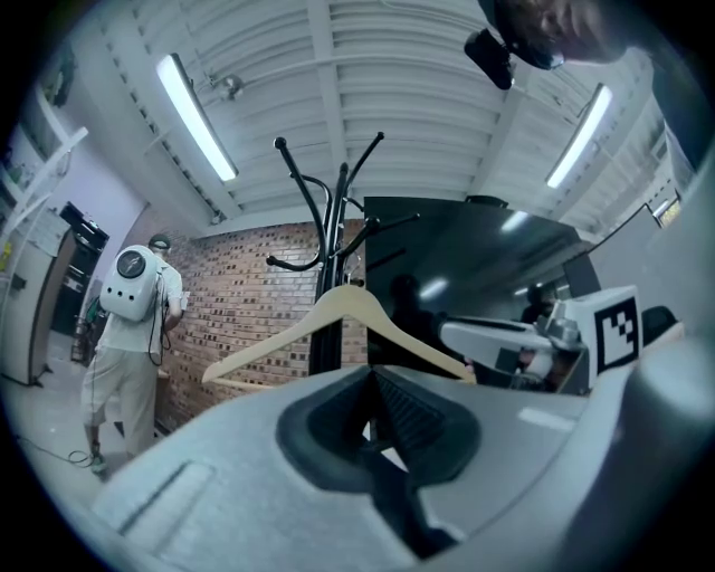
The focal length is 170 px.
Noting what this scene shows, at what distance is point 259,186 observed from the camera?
59.16 inches

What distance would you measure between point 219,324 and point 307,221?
121.1cm

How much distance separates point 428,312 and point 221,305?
62.30 inches

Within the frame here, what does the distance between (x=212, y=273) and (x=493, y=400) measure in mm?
1981

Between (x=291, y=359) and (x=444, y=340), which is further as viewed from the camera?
(x=291, y=359)

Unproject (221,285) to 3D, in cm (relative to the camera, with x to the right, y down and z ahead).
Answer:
(-127.1, 0.2, 126.3)

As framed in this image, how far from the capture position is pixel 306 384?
0.078 meters

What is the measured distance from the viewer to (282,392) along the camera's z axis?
67 mm

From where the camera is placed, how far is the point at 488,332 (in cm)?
12.4

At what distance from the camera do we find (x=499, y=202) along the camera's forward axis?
58.5 centimetres

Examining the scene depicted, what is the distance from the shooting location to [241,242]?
1451 mm

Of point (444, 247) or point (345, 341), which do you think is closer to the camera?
point (444, 247)

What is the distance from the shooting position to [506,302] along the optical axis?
0.368m

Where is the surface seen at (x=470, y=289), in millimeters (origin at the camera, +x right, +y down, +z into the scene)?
(277, 12, 386)

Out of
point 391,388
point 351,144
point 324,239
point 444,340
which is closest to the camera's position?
point 391,388

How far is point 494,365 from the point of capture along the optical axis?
11.4 cm

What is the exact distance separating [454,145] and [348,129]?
3.089 ft
